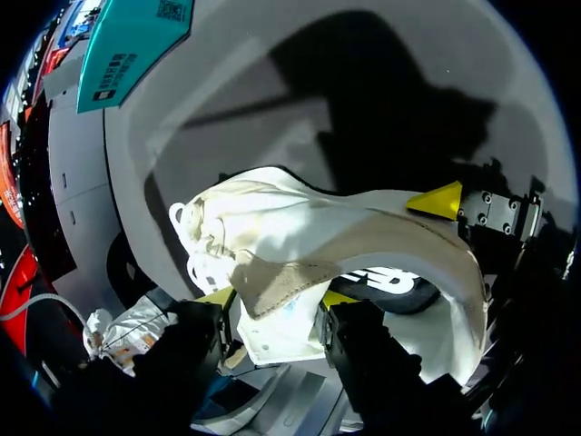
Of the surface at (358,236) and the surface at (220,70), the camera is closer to the surface at (358,236).
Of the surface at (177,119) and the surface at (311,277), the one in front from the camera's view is the surface at (311,277).
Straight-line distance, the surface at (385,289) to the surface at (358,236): 6.7 cm.
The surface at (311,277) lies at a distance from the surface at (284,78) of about 15.7 cm.
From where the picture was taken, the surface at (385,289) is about 11.4 cm away.
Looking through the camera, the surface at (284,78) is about 13.5 cm away.
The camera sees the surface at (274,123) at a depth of 15.7 cm.
